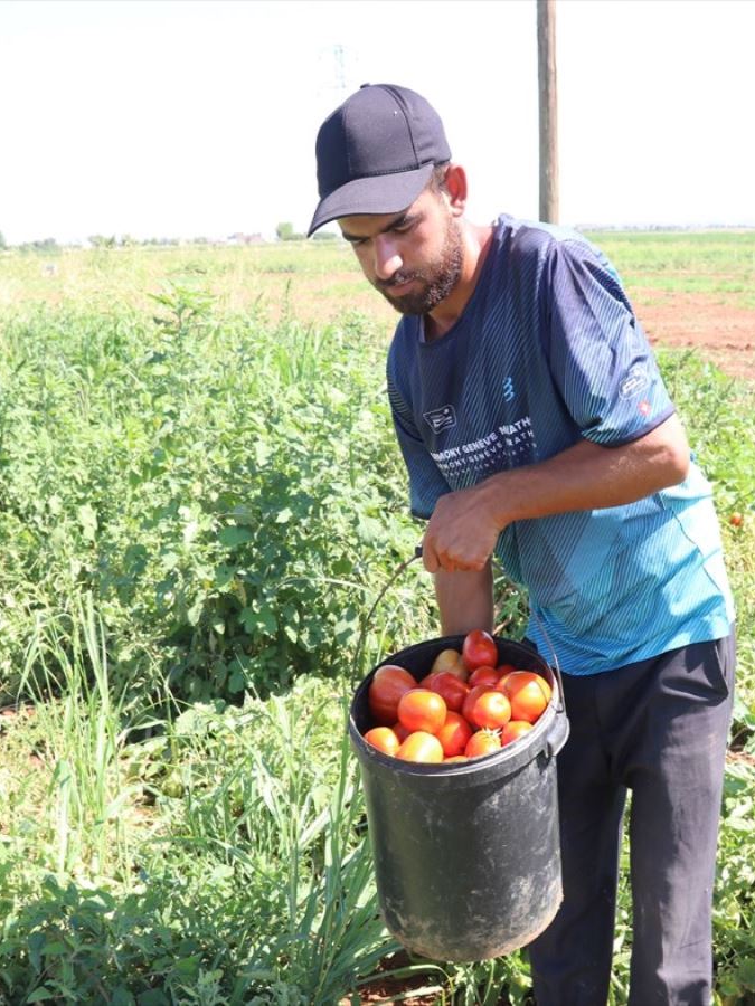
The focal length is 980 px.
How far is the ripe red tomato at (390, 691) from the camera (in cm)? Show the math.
Endpoints: (407, 671), (376, 725)
Actual size: about 11.7 cm
Size in pixels = sqrt((407 - 376)^2 + (725 - 671)^2) = 62 px
Distance = focal length * actual size / size in pixels = 980 * 11.7 / 62 = 184.9 cm
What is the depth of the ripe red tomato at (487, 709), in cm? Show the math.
Endpoints: (463, 709), (511, 709)
Actual size: about 8.4 cm
Size in pixels = 511 - 463 = 48 px
Distance = focal length * actual size / size in pixels = 980 * 8.4 / 48 = 171.5 cm
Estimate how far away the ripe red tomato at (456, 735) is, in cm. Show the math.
Endpoints: (468, 722), (444, 757)
Actual size: about 7.3 cm
Size in pixels = sqrt((468 - 444)^2 + (757 - 722)^2) = 42 px
Distance = focal length * actual size / size in pixels = 980 * 7.3 / 42 = 170.3 cm
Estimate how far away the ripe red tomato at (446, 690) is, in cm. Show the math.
Endpoints: (421, 681), (461, 713)
Actual size: about 9.5 cm
Size in pixels = sqrt((461 - 421)^2 + (713 - 681)^2) = 51 px
Distance = focal length * actual size / size in pixels = 980 * 9.5 / 51 = 182.5 cm
